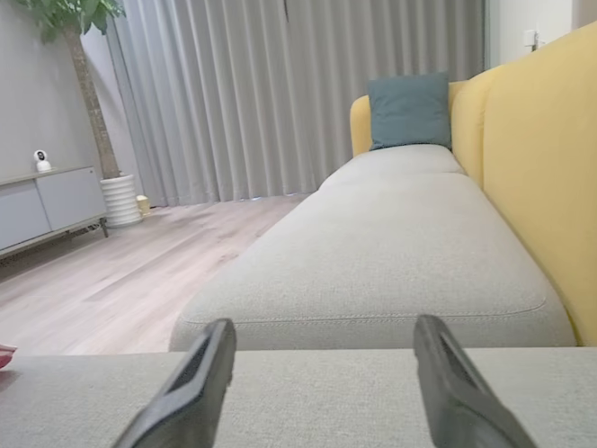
Operator: Work out how far the light grey wall at [4, 116] is from the low grey cabinet at [21, 207]. In cm, please. Answer in JSON.
Robot: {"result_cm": 73}
Operator: Is point [78, 298] nearer to the camera than the square teal cushion at [408, 110], or the other way round? Answer in JSON.
Robot: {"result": "point [78, 298]"}
Operator: camera distance: the light grey wall at [4, 116] less than point [217, 187]? Answer in JSON.
Robot: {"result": true}
